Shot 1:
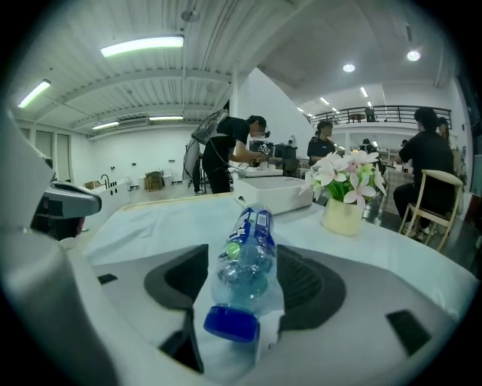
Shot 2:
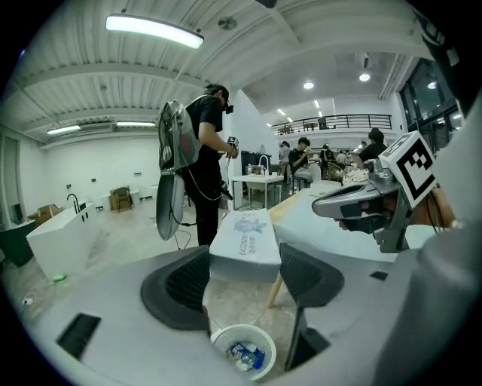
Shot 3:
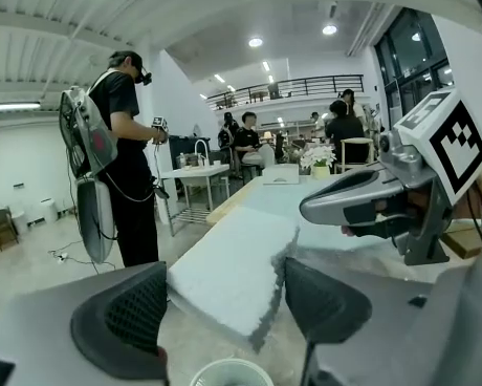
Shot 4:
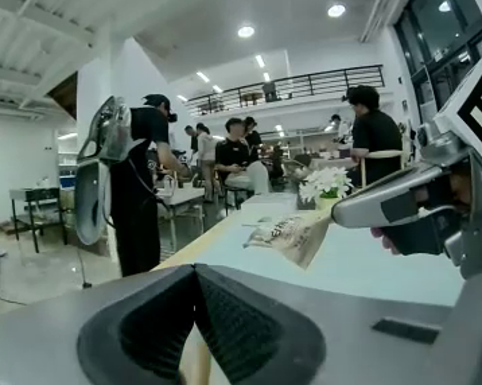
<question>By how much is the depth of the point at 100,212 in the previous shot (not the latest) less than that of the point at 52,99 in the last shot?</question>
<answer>80.4 inches.</answer>
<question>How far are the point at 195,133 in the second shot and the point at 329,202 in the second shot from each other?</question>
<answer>28.2 inches.</answer>
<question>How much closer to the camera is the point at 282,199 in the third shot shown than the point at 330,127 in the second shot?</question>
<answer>177.2 inches.</answer>
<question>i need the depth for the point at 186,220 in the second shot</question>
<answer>79.6 inches.</answer>
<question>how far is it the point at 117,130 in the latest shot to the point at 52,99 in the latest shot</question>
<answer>147.8 inches.</answer>
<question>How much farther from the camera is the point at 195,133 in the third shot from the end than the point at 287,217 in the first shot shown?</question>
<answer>11.5 inches.</answer>
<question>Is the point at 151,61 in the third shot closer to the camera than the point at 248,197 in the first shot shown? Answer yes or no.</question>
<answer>No.</answer>
